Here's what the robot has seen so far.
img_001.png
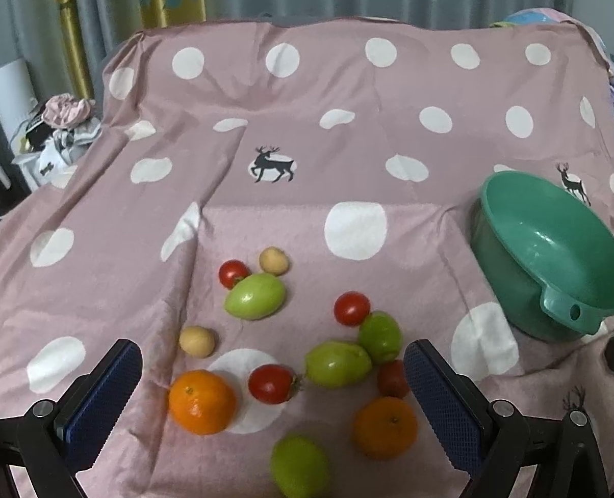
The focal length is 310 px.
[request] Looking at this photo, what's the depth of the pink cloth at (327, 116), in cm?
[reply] 55.3 centimeters
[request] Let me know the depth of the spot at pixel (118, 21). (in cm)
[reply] 65.9 centimeters
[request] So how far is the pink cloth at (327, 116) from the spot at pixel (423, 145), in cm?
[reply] 18.6 centimeters
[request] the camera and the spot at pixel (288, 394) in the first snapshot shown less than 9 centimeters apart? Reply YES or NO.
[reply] NO
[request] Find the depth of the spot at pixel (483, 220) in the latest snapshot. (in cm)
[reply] 27.1 centimeters
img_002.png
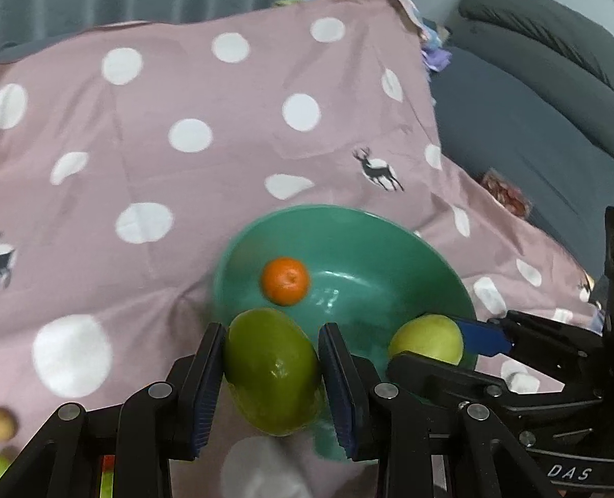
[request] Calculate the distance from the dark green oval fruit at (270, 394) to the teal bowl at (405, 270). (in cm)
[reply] 23.3 centimeters
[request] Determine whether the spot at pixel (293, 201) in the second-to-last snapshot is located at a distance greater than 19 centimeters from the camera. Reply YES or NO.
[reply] YES
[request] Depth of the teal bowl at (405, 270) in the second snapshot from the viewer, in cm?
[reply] 29.9 centimeters
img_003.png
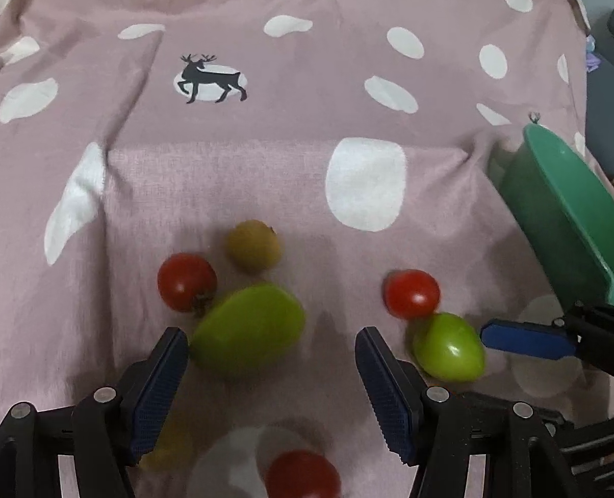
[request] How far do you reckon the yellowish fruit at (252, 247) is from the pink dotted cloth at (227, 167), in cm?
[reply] 5.2 centimeters
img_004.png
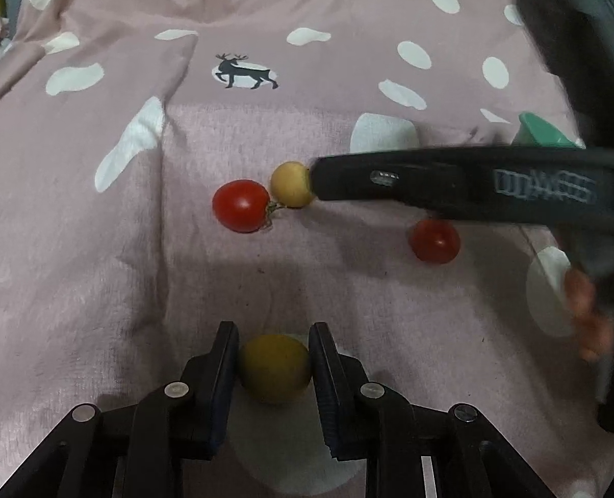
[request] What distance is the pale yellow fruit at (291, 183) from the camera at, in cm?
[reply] 17.1 centimeters
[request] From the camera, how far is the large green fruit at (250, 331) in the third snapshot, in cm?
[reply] 11.6 centimeters
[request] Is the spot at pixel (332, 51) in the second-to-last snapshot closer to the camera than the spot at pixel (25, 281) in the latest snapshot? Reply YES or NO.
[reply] NO
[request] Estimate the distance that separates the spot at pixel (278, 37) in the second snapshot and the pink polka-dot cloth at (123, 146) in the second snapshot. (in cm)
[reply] 35.4 centimeters
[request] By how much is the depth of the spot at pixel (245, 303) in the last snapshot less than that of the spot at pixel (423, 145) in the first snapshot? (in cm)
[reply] 35.4 centimeters
